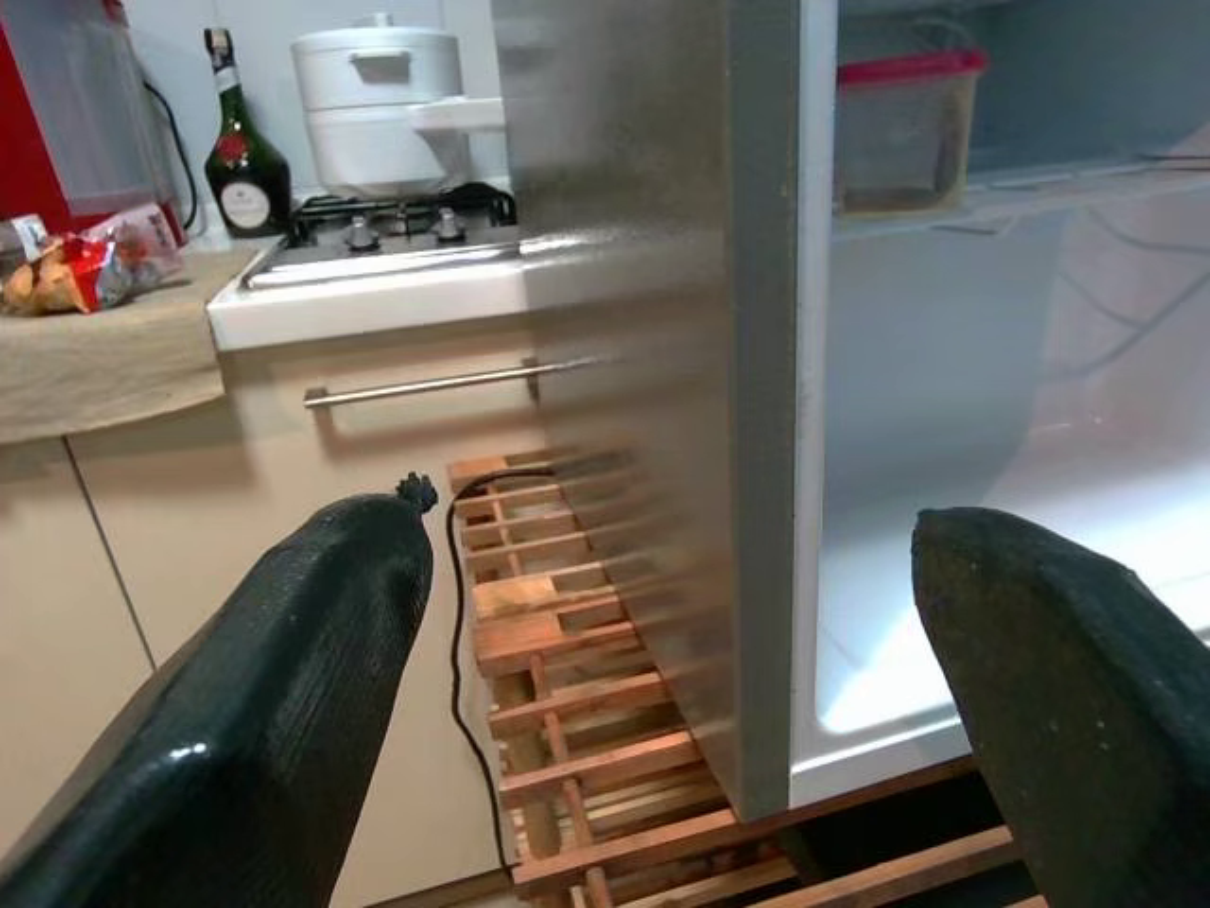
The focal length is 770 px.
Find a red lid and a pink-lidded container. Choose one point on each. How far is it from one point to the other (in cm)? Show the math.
Red lid: at (951, 61), depth ≈ 33.0 cm
Pink-lidded container: at (904, 108), depth ≈ 34.2 cm
Difference across the image ≈ 2.2 cm
Depth difference = 34.2 - 33.0 = 1.2 cm
Straight-line distance = sqrt(difference across the image^2 + depth difference^2) = sqrt(2.2^2 + 1.2^2) = 2.5 cm
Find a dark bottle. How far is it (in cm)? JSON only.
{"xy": [246, 169], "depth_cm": 94.1}
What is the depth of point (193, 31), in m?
0.949
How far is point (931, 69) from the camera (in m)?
0.331
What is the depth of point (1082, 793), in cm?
6.8
